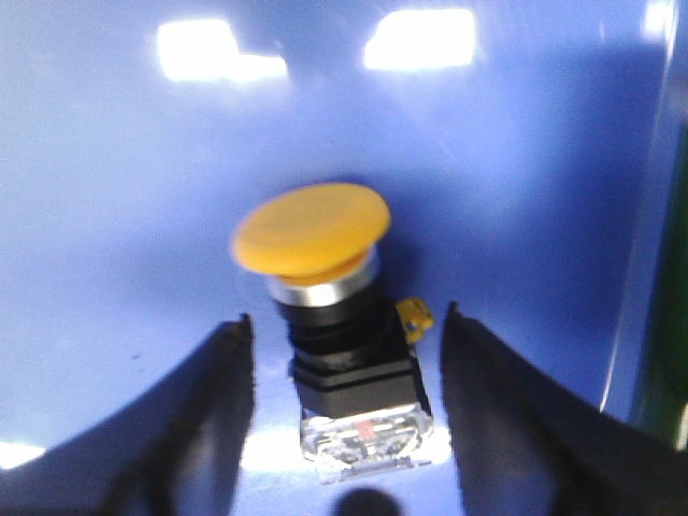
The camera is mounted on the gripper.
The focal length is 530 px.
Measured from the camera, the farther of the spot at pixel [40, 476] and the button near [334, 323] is the button near [334, 323].
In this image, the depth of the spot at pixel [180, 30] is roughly 0.122 metres.
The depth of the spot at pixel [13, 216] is 0.137 metres.
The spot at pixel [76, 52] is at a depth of 0.123 metres.
